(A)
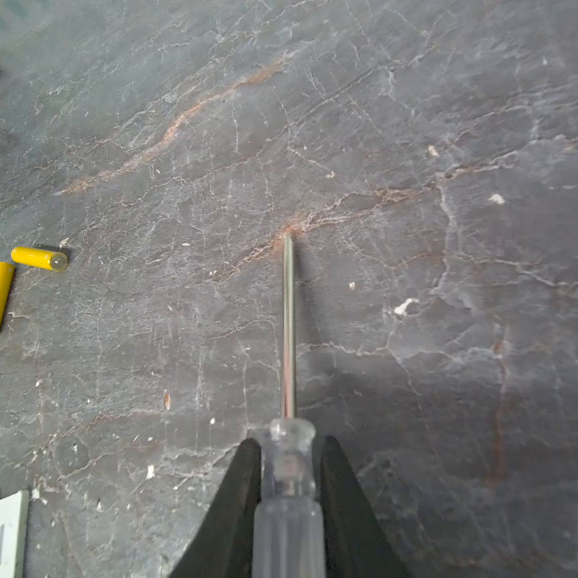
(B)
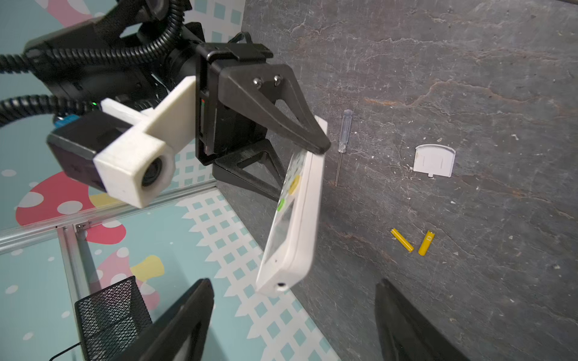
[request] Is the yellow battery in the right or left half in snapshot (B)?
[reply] right
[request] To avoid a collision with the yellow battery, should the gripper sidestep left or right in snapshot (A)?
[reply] right
